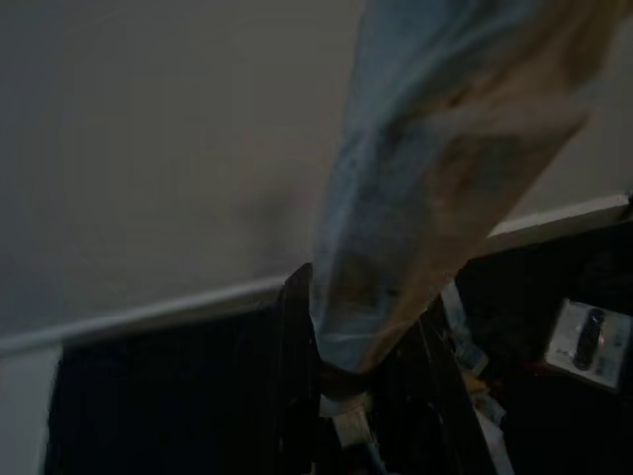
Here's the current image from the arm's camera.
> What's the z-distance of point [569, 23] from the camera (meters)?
0.033 m
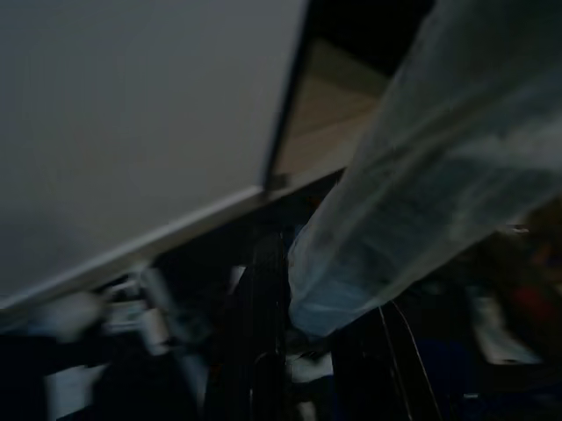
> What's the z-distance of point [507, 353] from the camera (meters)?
0.555 m
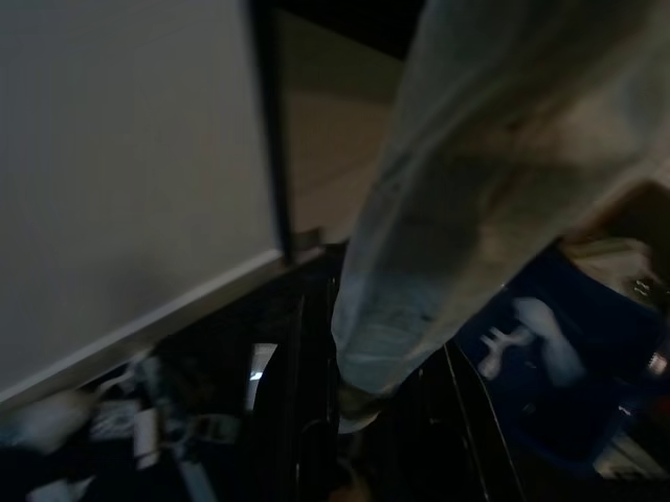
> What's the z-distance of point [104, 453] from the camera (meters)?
0.468 m
